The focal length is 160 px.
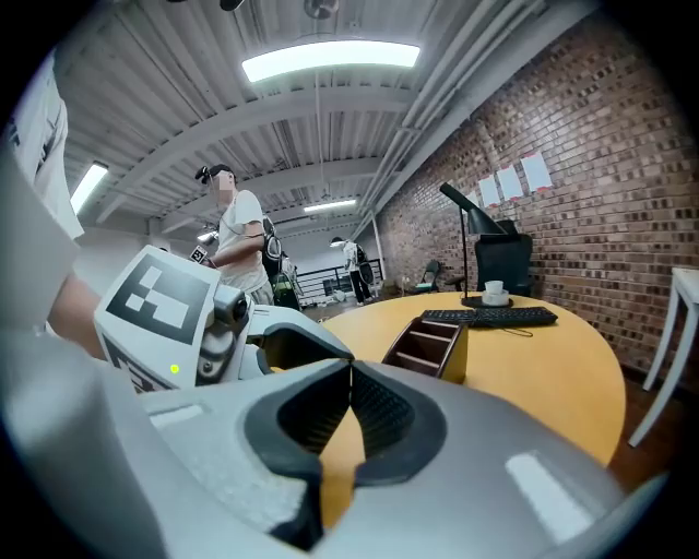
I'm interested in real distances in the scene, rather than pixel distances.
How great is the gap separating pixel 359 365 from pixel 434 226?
282.1 centimetres

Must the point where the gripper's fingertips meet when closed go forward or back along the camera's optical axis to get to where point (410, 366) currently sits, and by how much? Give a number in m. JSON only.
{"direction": "forward", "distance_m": 0.139}

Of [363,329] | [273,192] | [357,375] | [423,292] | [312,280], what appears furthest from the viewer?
[312,280]

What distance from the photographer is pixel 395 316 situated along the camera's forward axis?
69.7cm

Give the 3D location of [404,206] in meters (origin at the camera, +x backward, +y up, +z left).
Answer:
(-3.177, 1.472, -1.101)

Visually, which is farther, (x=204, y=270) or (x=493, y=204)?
(x=493, y=204)

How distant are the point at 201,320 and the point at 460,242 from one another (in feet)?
8.105

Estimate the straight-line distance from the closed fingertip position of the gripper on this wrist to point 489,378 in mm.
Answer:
331

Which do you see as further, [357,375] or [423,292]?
[423,292]

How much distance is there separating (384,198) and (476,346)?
421.5 cm

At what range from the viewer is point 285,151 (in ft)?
7.147

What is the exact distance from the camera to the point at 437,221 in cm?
230.6

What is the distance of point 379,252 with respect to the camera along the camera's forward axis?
4744 mm

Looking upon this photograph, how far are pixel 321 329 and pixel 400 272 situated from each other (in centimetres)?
416.9

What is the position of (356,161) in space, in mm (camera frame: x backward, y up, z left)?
(-2765, 2233, -96)

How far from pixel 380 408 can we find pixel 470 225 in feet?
2.363

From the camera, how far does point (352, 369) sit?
97 millimetres

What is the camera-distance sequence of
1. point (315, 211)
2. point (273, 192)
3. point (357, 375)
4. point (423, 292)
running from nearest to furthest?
point (357, 375), point (423, 292), point (273, 192), point (315, 211)

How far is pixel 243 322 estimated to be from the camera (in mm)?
118

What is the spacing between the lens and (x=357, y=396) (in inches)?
3.59

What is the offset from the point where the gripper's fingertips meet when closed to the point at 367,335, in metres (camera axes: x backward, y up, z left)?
(-0.455, -0.152, -0.063)

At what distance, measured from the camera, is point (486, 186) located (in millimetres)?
1312

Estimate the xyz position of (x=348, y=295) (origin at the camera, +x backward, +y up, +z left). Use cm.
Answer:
(-480.7, -51.8, 7.6)

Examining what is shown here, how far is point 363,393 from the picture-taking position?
0.087 meters

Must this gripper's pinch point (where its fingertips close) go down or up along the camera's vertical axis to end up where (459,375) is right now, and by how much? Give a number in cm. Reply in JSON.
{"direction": "down", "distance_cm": 12.3}

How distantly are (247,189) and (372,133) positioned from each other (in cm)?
243.8

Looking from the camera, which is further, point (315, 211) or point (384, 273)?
point (384, 273)
